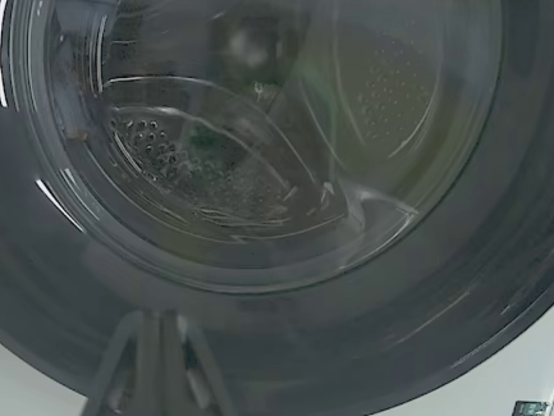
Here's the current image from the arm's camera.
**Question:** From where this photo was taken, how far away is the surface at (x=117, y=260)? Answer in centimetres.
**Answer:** 41.7 cm

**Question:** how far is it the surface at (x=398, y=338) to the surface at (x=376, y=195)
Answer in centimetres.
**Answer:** 9.3 cm

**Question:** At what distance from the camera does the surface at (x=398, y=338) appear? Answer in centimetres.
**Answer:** 41.5 cm

